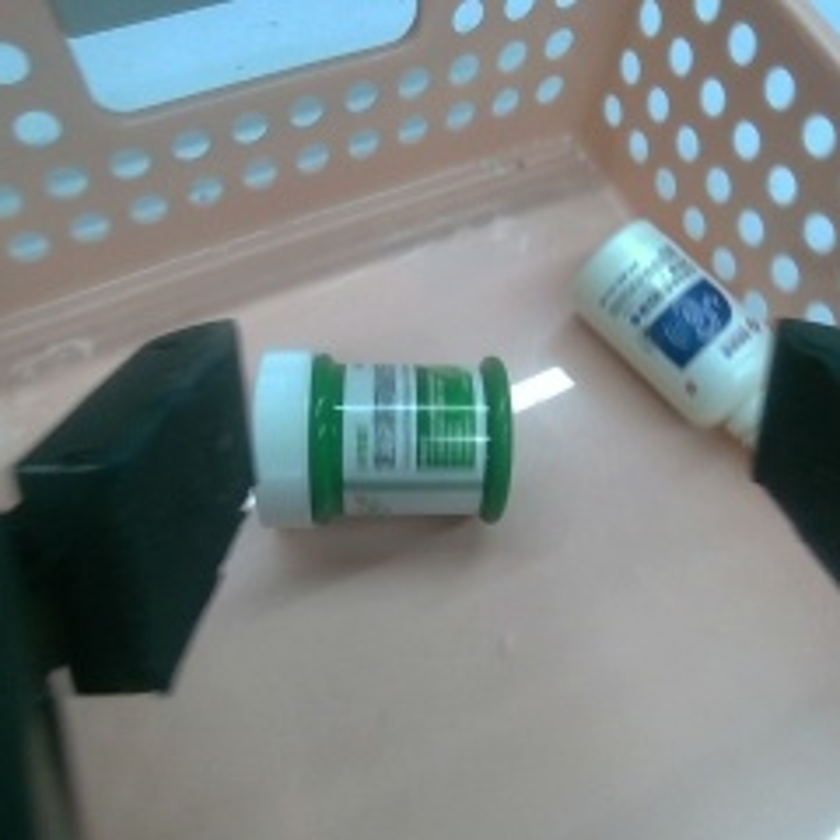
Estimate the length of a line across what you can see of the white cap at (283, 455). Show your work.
Real span ≈ 3.8 cm
Endpoints: (283, 351), (283, 526)
Span in the image = 526 - 351 = 175 px
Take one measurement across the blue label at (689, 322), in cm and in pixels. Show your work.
Real span ≈ 2.0 cm
Endpoints: (662, 350), (719, 293)
Span in the image = √((719 - 662)² + (350 - 293)²) = 81 px
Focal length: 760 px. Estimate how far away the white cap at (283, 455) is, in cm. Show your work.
Depth = focal length × real span / span in the image = 760 × 3.8 / 175 = 16.5 cm
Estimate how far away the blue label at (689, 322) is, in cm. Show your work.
Depth = focal length × real span / span in the image = 760 × 2.0 / 81 = 18.8 cm
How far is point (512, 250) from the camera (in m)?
0.23
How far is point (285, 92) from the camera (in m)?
0.18
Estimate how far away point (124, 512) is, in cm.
7.2
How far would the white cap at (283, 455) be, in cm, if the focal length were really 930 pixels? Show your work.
Depth = focal length × real span / span in the image = 930 × 3.8 / 175 = 20.2 cm
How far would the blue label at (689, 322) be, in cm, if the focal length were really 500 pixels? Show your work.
Depth = focal length × real span / span in the image = 500 × 2.0 / 81 = 12.3 cm
